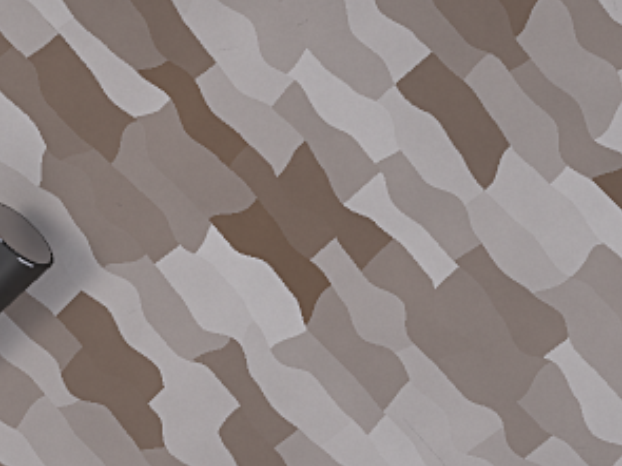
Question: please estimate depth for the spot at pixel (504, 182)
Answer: Roughly 22.6 centimetres.

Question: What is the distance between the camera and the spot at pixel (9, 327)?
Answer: Roughly 23.9 centimetres.

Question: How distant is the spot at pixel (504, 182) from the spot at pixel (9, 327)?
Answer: Roughly 15.9 centimetres.

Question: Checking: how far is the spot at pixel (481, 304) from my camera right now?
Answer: Roughly 23.0 centimetres.

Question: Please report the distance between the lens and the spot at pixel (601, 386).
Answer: Roughly 23.0 centimetres.

